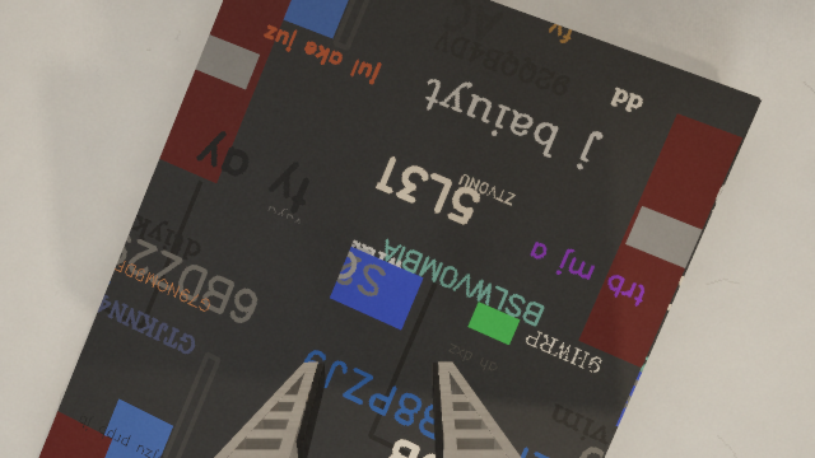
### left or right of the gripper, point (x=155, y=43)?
Left

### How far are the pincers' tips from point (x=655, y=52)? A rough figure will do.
13 centimetres

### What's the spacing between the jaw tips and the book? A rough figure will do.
4 centimetres

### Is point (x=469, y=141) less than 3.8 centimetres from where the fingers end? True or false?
False

